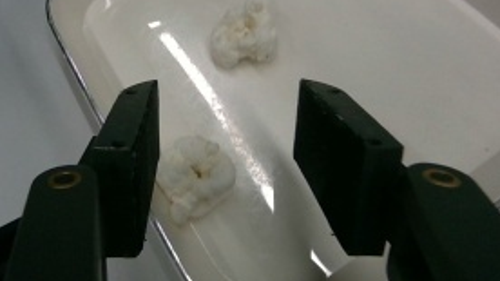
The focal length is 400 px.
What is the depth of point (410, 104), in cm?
13.3
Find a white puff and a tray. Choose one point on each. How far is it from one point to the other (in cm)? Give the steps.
White puff: pixel (196, 171), depth ~ 12.7 cm
Tray: pixel (415, 24), depth ~ 14.9 cm
Difference in the image plane ~ 9.8 cm
Depth difference = 14.9 - 12.7 = 2.2 cm
Total distance = sqrt(difference in the image plane**2 + depth difference**2) = sqrt(9.8**2 + 2.2**2) = 10.0 cm
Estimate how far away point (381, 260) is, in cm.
10.5
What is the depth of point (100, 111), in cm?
12.1
